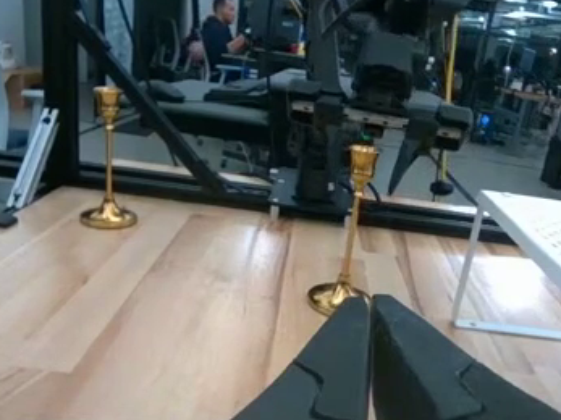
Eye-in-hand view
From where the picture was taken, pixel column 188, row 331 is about 17.7 in away.
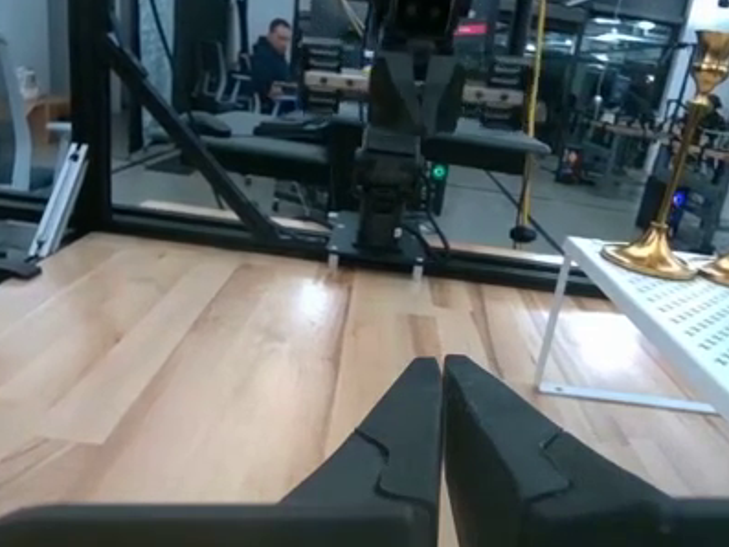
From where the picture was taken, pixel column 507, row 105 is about 19.0 in away.
